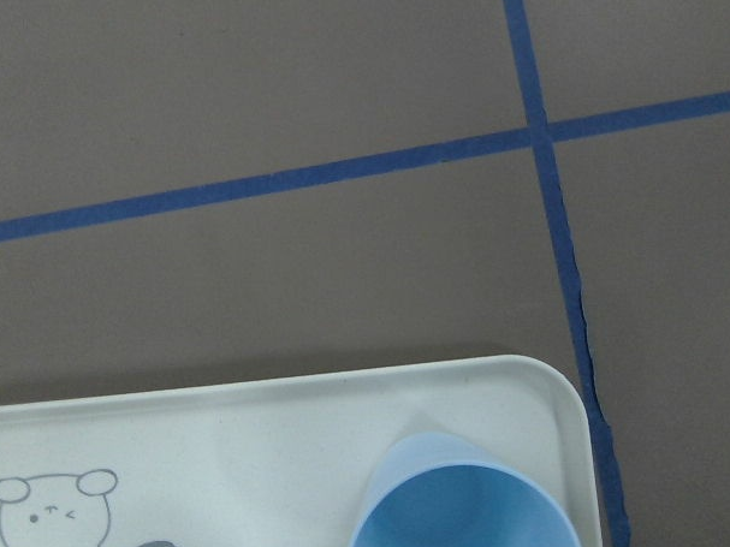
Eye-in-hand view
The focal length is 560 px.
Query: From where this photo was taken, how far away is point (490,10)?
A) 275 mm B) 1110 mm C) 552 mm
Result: A)
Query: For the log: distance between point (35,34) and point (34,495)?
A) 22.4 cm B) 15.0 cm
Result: A)
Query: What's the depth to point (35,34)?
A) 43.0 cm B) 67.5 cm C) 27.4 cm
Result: C)
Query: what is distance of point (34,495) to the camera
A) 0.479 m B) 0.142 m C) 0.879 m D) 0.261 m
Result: D)
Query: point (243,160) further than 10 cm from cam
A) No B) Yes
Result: B)
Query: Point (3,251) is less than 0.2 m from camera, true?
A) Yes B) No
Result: B)
